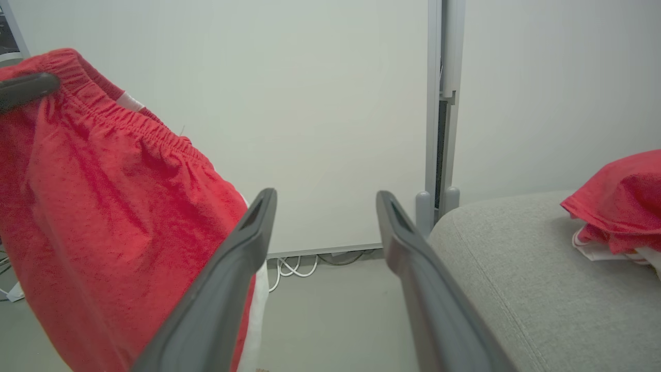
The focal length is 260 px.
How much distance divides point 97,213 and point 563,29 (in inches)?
33.22

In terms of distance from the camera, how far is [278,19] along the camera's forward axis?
53.5 centimetres

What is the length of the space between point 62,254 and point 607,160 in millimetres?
1055

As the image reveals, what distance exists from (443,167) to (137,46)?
80.1 centimetres

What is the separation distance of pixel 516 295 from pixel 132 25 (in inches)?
33.03

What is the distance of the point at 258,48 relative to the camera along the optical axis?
1.830 feet

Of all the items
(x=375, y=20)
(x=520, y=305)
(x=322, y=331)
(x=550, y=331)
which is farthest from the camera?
(x=322, y=331)

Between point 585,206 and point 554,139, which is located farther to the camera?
point 554,139

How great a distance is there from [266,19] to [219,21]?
0.102 metres

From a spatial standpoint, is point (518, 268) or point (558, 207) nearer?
point (518, 268)

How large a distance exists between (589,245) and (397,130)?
1.423 feet

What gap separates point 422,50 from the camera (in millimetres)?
556

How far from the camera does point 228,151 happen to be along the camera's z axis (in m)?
0.655

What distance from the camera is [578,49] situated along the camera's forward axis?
0.543 metres

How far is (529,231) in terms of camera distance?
1.065 ft

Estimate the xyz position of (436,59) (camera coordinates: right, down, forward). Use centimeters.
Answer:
(24.4, -28.2, 56.2)

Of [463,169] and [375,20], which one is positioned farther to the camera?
[463,169]

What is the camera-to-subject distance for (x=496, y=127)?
626mm

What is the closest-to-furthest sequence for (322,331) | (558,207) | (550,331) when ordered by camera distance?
(550,331), (558,207), (322,331)

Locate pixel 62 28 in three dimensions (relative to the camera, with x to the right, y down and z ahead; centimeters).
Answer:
(-61.5, -35.9, 54.0)

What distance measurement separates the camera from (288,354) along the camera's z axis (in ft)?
1.866

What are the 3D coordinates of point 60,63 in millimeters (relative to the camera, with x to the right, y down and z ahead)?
(-156, -70, 137)

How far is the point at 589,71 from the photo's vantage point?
0.561 metres
